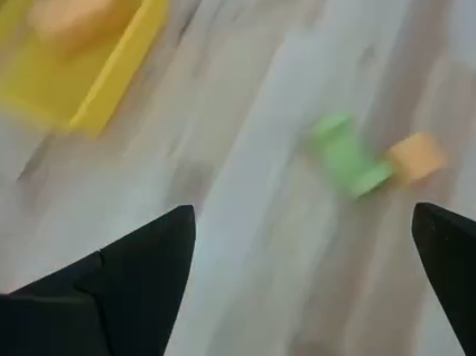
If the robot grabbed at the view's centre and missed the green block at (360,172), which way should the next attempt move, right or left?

right

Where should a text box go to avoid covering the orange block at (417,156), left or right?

left

